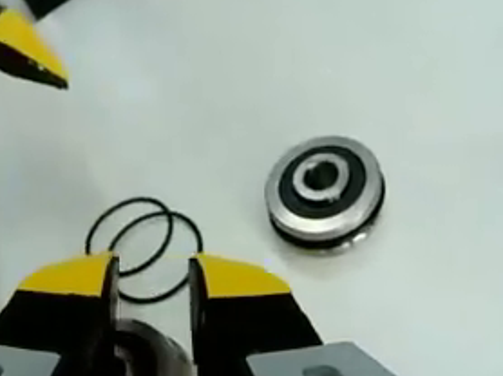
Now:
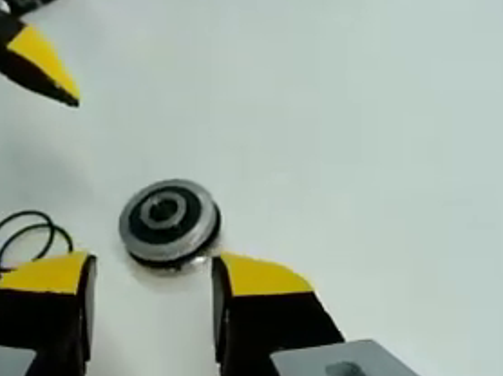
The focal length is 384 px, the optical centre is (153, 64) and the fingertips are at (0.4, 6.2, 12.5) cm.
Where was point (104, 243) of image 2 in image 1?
[239, 223]
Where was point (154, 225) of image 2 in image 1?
[311, 195]
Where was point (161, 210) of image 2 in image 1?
[317, 177]
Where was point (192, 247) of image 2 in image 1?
[358, 221]
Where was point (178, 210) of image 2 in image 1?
[339, 175]
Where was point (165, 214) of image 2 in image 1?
[322, 181]
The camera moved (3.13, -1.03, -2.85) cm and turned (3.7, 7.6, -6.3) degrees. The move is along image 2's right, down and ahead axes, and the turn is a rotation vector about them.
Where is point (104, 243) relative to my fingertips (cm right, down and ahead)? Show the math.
Same point in image 1: (239, 223)
Lens distortion: too large to triangulate
Depth ≈ 16.8 cm
Right of the camera ≈ -2.3 cm
Down from the camera ≈ 8.5 cm
From the fingertips = (right, down, depth) - fingertips = (-2.3, 8.5, 16.8) - (0.4, 6.2, 12.5) = (-2.7, 2.3, 4.3) cm
Between the fingers? no
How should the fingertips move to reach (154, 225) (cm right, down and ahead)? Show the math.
Same point in image 1: (311, 195)
Lens distortion: too large to triangulate
Depth ≈ 14.5 cm
Right of the camera ≈ 0.1 cm
Down from the camera ≈ 6.5 cm
From the fingertips = (right, down, depth) - fingertips = (0.1, 6.5, 14.5) - (0.4, 6.2, 12.5) = (-0.3, 0.3, 2.0) cm
Between the fingers? no
